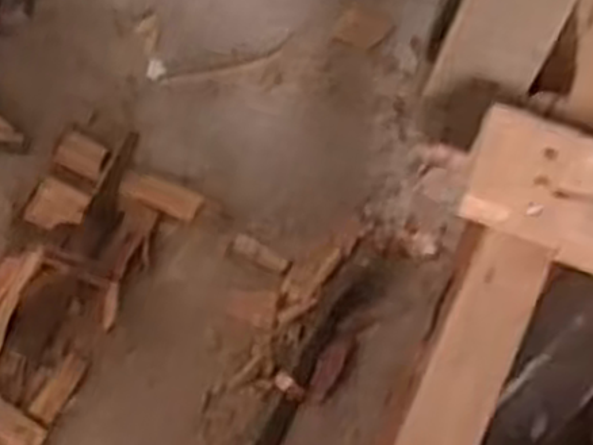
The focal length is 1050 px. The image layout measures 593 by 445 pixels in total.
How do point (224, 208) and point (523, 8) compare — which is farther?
point (224, 208)

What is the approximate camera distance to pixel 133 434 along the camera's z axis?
657 millimetres

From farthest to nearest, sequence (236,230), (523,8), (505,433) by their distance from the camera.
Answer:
(236,230) > (505,433) > (523,8)

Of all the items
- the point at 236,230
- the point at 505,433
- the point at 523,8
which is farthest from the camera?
the point at 236,230

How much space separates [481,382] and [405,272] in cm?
18.6

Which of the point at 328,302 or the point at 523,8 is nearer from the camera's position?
the point at 523,8

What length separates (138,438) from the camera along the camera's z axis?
0.657m

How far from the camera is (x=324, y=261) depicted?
71.8 cm

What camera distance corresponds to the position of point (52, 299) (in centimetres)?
67.8

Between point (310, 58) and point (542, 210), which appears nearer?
point (542, 210)

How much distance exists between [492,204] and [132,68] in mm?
331

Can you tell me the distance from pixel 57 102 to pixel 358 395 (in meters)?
0.296

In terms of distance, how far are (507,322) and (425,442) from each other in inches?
2.89

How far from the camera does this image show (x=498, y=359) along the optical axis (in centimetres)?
54.6

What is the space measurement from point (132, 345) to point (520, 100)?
0.943ft

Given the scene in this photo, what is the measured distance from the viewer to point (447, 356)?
0.544 metres

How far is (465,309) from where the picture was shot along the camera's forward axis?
1.804ft

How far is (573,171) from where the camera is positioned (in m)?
0.547

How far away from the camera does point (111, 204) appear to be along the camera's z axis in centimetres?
70.7

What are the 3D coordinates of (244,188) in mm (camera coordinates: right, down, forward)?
(-37, -24, 732)

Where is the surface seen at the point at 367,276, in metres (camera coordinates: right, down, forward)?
(0.046, 0.036, 0.718)

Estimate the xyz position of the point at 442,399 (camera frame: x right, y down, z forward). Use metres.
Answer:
(0.070, 0.087, 0.538)

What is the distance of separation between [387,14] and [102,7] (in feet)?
0.715
